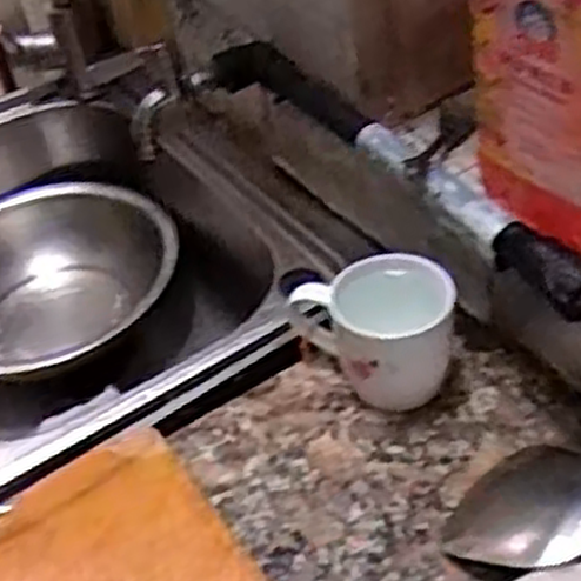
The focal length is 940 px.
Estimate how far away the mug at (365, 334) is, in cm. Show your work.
Opposite edges: (286, 302), (456, 302)
Actual size ≈ 11.7 cm
Size in pixels = 456 - 286 = 170 px
Distance = focal length × actual size / size in pixels = 940 × 11.7 / 170 = 64.7 cm
